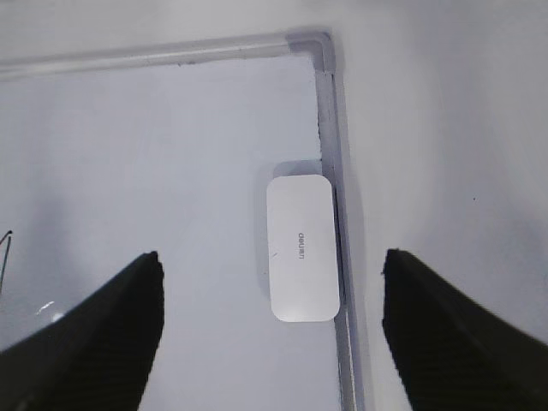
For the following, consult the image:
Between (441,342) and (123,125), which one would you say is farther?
(123,125)

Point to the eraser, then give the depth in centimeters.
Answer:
(301,248), 38.9 centimeters

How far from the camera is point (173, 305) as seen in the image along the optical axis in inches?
16.51

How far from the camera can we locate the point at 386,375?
15.47 inches

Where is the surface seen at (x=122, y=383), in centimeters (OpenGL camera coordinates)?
(-3.4, -4.2, -9.3)

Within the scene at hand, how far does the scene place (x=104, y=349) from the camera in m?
0.083

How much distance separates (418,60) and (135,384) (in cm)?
43.6

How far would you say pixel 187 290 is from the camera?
1.380ft

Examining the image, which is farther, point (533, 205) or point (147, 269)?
point (533, 205)

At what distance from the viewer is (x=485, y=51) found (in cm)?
44.5

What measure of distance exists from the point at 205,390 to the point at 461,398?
0.370 meters

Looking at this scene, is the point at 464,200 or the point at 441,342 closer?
the point at 441,342

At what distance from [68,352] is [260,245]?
0.352 meters

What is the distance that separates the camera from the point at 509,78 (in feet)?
1.433

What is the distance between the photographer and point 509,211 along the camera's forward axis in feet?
1.350

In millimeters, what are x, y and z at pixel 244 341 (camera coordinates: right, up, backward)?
(-30, -145, -405)

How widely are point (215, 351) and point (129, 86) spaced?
30.0cm

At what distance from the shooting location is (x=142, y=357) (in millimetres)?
105
